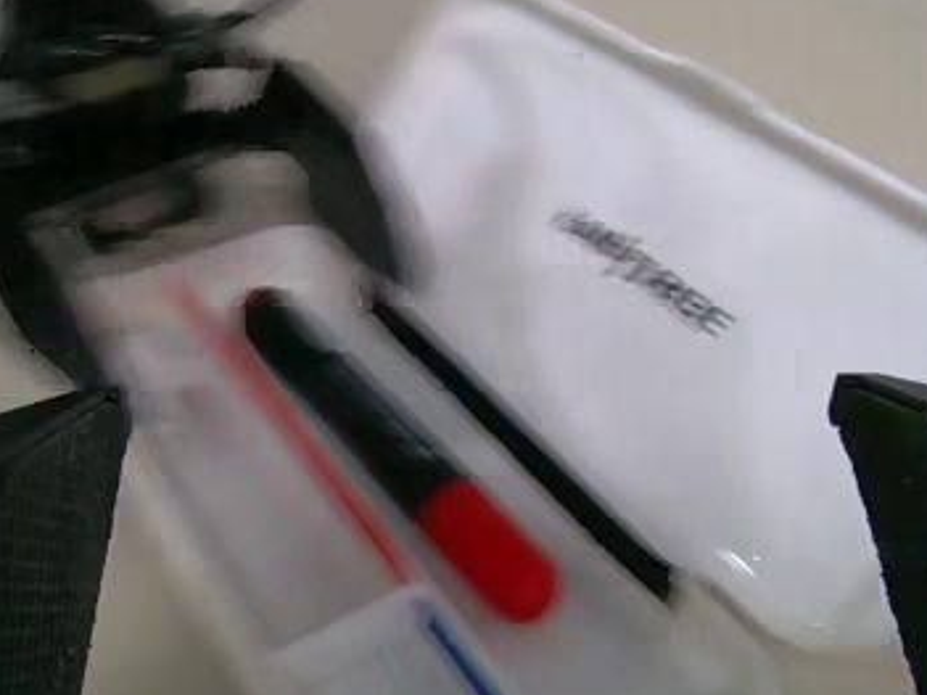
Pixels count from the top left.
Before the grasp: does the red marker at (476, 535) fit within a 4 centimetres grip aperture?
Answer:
yes
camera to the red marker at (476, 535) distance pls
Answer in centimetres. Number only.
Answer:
23.9
